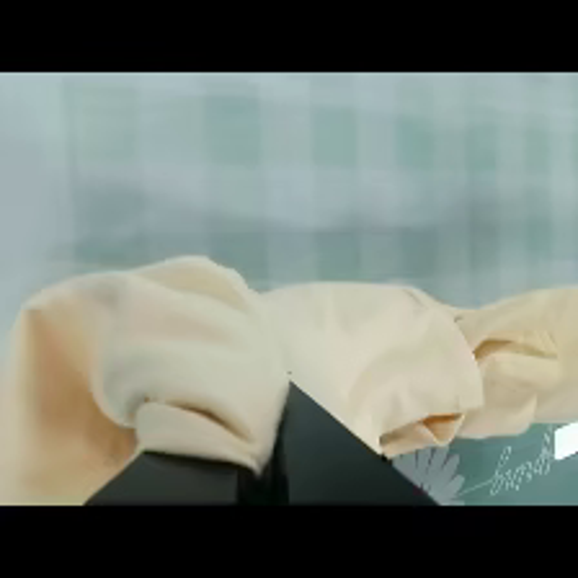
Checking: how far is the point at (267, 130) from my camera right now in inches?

The distance between the lens and the point at (267, 130) is 14.7 inches.

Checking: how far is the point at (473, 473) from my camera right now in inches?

The distance between the lens and the point at (473, 473) is 19.3 inches.

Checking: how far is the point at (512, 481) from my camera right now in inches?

The distance between the lens and the point at (512, 481) is 20.6 inches.

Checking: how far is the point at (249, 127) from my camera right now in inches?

The distance between the lens and the point at (249, 127) is 14.4 inches.

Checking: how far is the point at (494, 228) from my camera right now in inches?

The distance between the lens and the point at (494, 228) is 19.6 inches.

